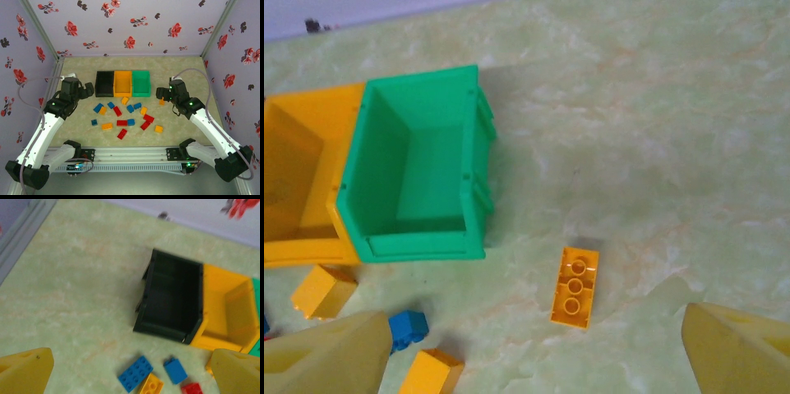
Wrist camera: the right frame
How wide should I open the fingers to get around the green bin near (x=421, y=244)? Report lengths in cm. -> Roughly 13.2 centimeters.
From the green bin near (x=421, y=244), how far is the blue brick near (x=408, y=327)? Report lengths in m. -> Roughly 0.070 meters.
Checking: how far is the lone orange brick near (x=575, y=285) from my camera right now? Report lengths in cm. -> Roughly 27.3 centimeters.
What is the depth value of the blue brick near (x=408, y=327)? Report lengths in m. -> Roughly 0.269 meters.
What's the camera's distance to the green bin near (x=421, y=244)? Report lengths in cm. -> Roughly 28.8 centimeters.
